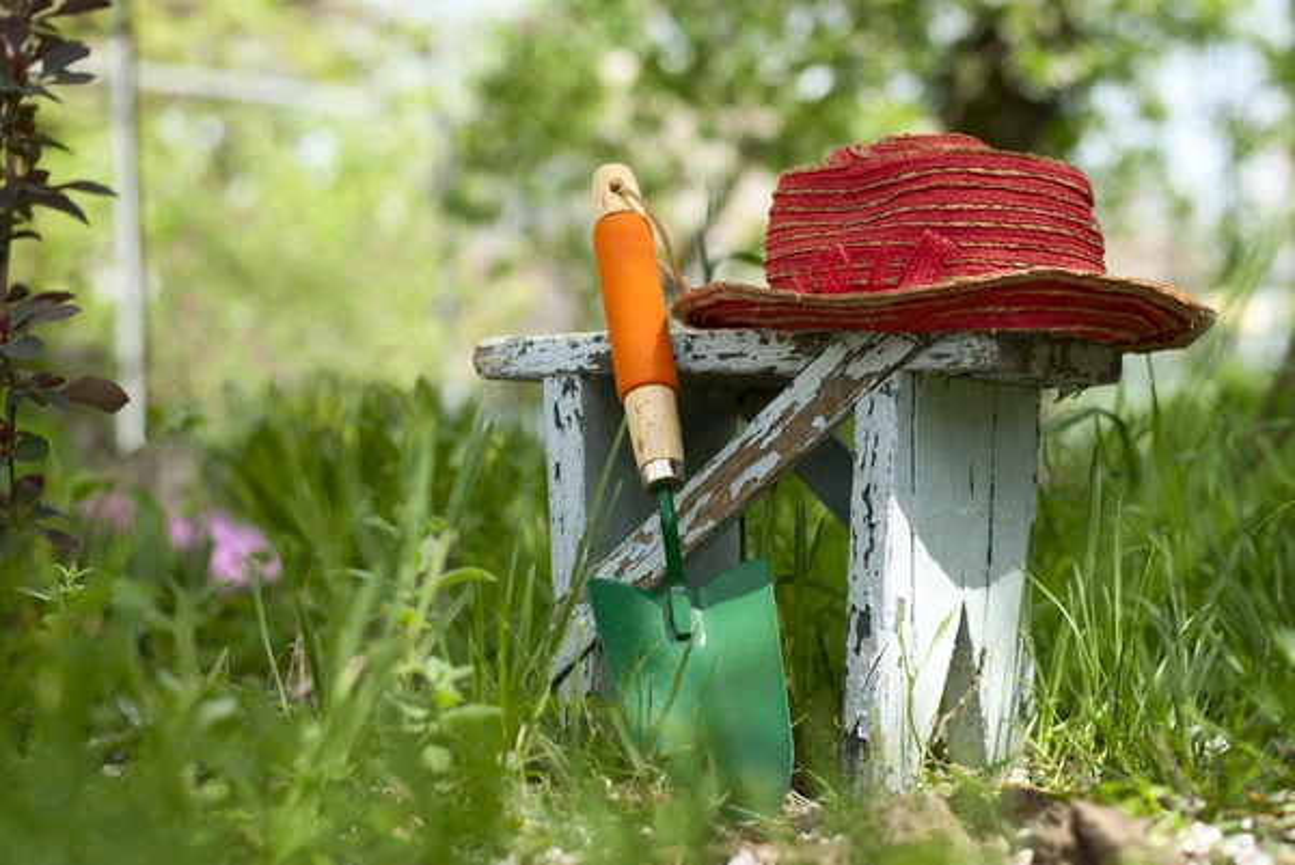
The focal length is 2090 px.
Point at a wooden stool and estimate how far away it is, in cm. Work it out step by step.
Location: (883, 490)
Opposite edges: (478, 361), (1021, 577)
Apparent span = sqrt((1021 - 478)^2 + (577 - 361)^2) = 584 px
Actual span ≈ 33.8 cm
Distance = focal length * actual span / apparent span = 2090 * 33.8 / 584 = 121.0 cm
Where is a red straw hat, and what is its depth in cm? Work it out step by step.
Location: (942, 253)
Opposite edges: (687, 292), (1214, 313)
Apparent span = sqrt((1214 - 687)^2 + (313 - 292)^2) = 527 px
Actual span ≈ 29.0 cm
Distance = focal length * actual span / apparent span = 2090 * 29.0 / 527 = 115.0 cm
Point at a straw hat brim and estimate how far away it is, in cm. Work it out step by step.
Location: (970, 307)
Opposite edges: (676, 303), (1211, 311)
Apparent span = sqrt((1211 - 676)^2 + (311 - 303)^2) = 535 px
Actual span ≈ 28.9 cm
Distance = focal length * actual span / apparent span = 2090 * 28.9 / 535 = 112.9 cm
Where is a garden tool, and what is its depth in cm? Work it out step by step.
Location: (685, 630)
Opposite edges: (601, 171), (730, 812)
Apparent span = sqrt((730 - 601)^2 + (812 - 171)^2) = 654 px
Actual span ≈ 37.0 cm
Distance = focal length * actual span / apparent span = 2090 * 37.0 / 654 = 118.2 cm
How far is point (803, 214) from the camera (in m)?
1.200
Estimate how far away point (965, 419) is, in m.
1.218
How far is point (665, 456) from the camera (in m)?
1.172
